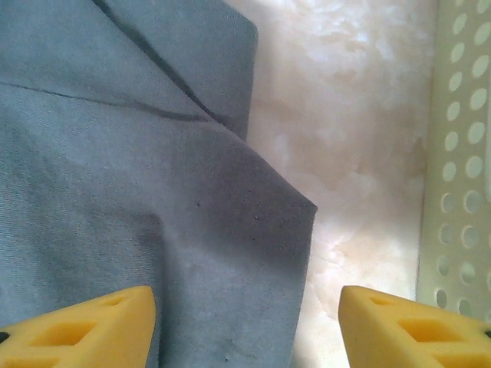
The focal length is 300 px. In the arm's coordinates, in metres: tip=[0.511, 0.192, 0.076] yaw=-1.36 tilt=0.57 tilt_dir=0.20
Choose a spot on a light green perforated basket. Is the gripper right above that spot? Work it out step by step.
Light green perforated basket: at (454, 277)
Going straight down, the gripper lands at: (245, 276)
Gap right in the picture ≈ 0.089 m
Gap up in the picture ≈ 0.000 m
Picture right, in the arm's axes = (cos(yaw), sin(yaw)) = (cos(-1.36), sin(-1.36)) = (0.209, -0.978)
Picture up, in the arm's axes = (-sin(yaw), cos(yaw)) = (0.978, 0.209)
Move = gap right · picture right + gap up · picture up = 0.089 · (0.209, -0.978) + 0.000 · (0.978, 0.209) = (0.019, -0.087) m
New position = tip + move = (0.511, 0.192) + (0.019, -0.087) = (0.530, 0.105) m
Length of the move = √(0.019² + (-0.087)²) = 0.089 m
Lined up (within 0.02 m)? 0.089 ≥ 0.02, so no
